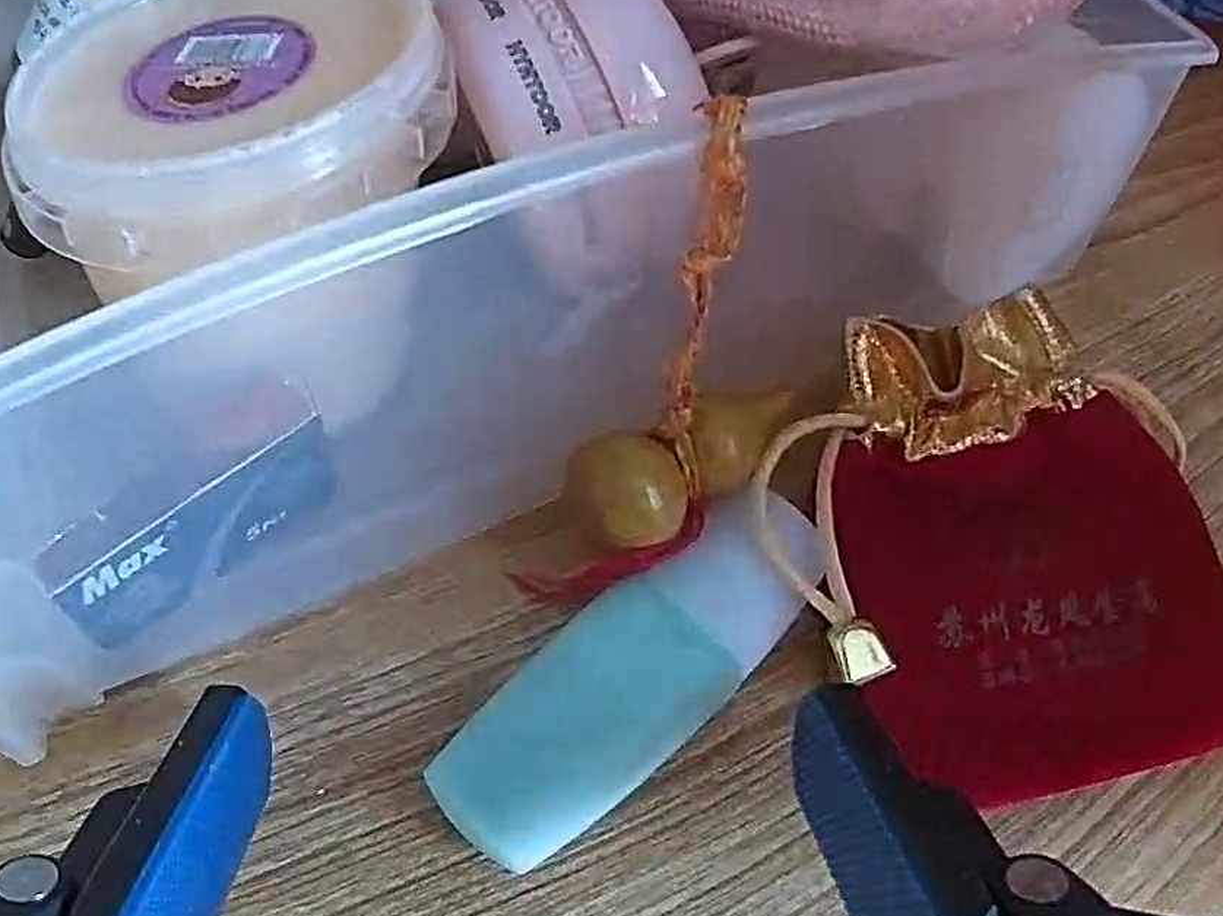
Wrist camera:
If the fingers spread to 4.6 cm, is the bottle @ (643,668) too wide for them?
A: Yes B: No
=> B
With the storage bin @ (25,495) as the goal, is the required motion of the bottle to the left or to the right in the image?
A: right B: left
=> B
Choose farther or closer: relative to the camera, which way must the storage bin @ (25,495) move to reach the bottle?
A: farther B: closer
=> A
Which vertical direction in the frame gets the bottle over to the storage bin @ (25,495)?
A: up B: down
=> A
